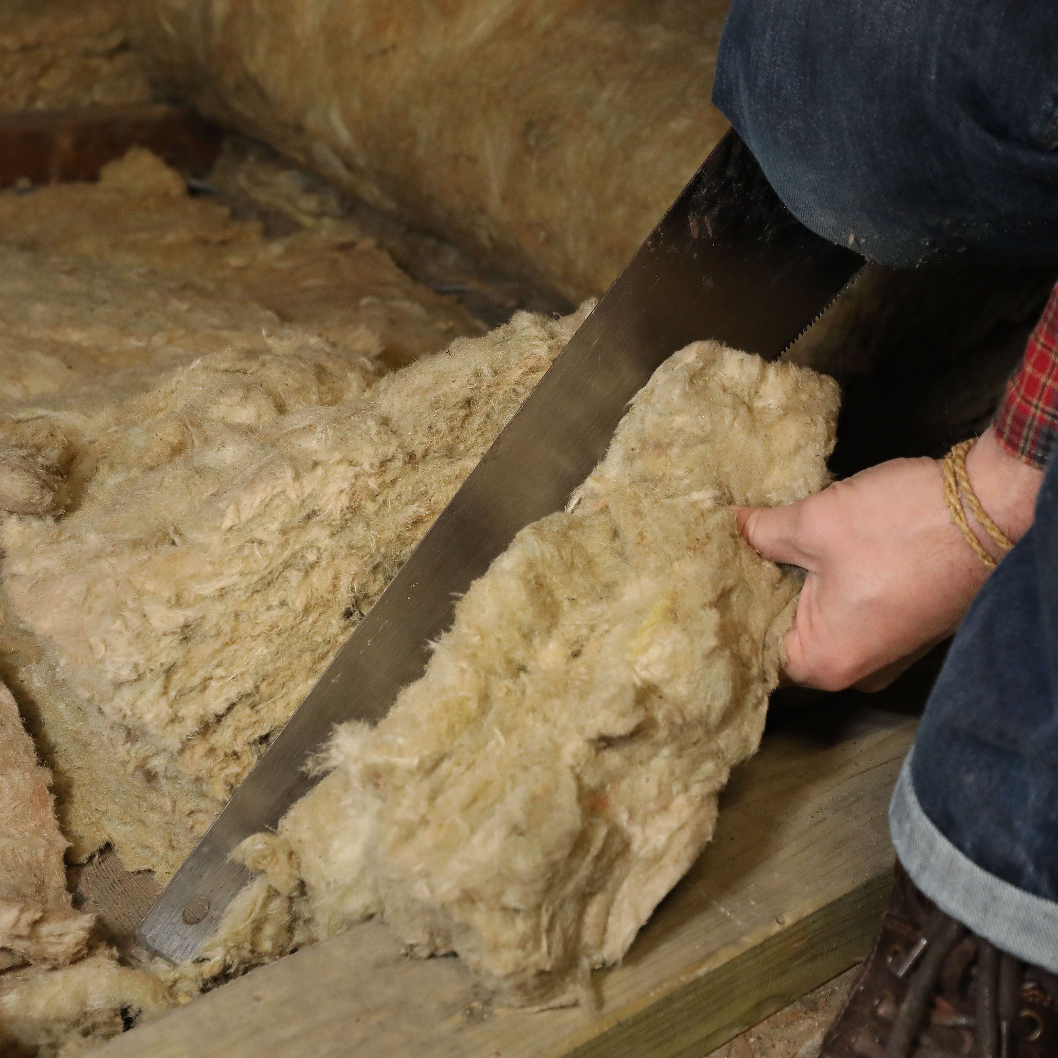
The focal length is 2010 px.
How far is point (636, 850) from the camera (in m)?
0.957
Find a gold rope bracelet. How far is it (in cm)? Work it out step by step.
Position in the image: (970, 503)
Edges: (949, 449), (994, 565)
Size in the image = √((994 − 949)² + (565 − 449)²) = 124 px
True size ≈ 5.9 cm
Distance from the camera = focal length × true size ÷ size in the image = 2010 × 5.9 ÷ 124 = 95.6 cm
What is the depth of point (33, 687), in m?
1.190
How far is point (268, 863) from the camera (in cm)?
100.1
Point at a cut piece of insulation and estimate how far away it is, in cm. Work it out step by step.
Position in the image: (569, 705)
Edges: (250, 962), (821, 376)
Size in the image = √((821 − 250)² + (962 − 376)²) = 818 px
True size ≈ 39.3 cm
Distance from the camera = focal length × true size ÷ size in the image = 2010 × 39.3 ÷ 818 = 96.6 cm
